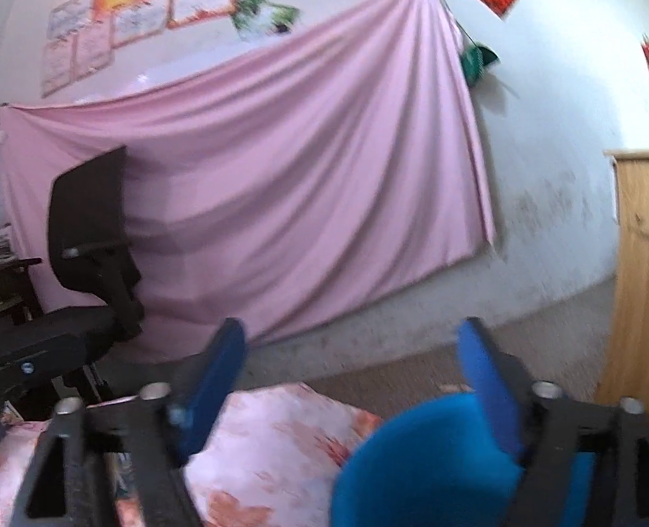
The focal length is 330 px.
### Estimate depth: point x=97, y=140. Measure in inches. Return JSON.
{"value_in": 34.7}

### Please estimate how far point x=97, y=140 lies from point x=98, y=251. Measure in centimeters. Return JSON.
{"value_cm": 52.4}

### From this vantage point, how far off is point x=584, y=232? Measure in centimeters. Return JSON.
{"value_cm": 124.0}

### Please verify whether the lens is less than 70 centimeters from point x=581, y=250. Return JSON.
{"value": false}

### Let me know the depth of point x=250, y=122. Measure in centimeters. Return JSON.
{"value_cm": 96.6}

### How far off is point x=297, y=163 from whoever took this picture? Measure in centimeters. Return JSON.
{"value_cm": 100.3}

